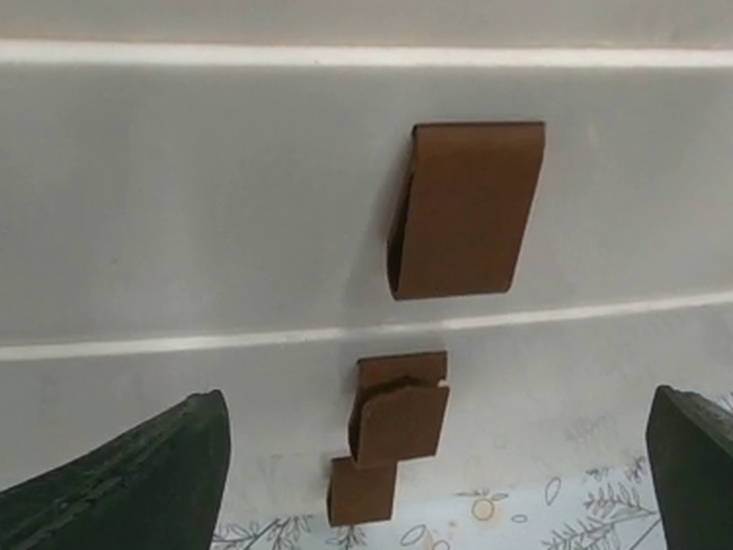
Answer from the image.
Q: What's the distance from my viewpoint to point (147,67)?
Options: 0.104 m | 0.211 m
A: 0.104 m
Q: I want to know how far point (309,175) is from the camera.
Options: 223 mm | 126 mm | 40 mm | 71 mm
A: 126 mm
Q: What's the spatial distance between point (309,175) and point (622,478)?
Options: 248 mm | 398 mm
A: 248 mm
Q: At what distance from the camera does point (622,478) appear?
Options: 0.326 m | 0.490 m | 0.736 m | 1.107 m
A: 0.326 m
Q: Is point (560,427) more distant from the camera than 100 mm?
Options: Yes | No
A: Yes
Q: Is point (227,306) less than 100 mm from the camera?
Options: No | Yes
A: No
